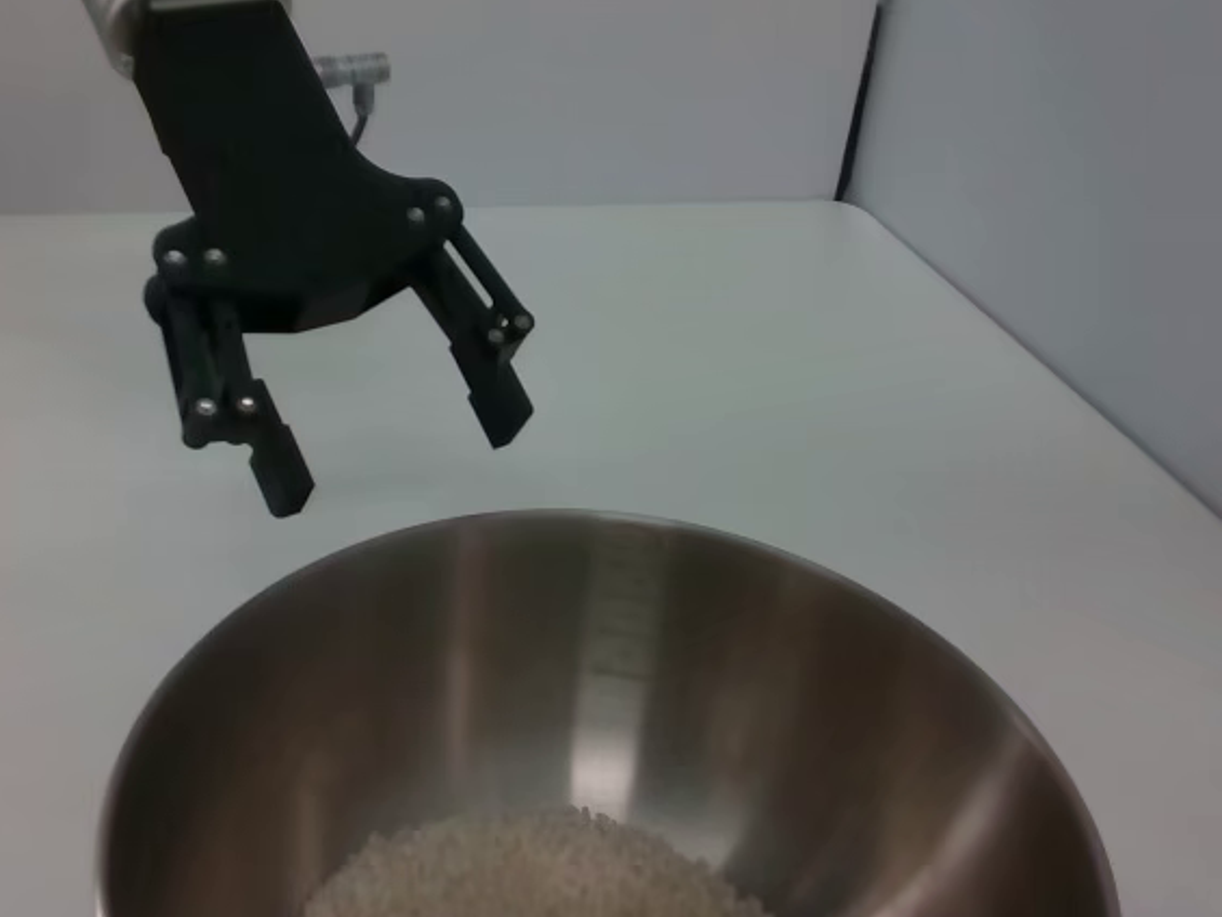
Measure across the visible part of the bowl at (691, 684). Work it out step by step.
Real size ≈ 21.0 cm
Opposite edges: (139, 723), (1028, 723)
Size in the image = 1028 - 139 = 889 px
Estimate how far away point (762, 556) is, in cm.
37.9
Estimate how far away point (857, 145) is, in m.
0.877
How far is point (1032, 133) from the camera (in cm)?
69.3
